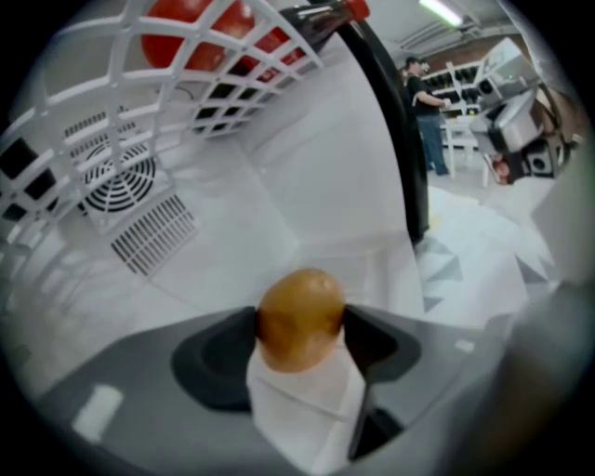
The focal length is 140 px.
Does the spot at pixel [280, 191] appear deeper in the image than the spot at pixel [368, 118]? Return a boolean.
true
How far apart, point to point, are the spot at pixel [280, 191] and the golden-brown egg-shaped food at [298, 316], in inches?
7.9in
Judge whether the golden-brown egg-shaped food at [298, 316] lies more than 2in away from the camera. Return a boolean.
true
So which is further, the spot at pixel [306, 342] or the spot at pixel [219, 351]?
the spot at pixel [306, 342]
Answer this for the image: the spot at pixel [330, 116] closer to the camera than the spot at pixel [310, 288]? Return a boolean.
false
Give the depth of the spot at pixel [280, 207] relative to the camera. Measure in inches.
9.8in
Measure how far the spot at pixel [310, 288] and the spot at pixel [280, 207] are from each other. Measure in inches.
7.6in
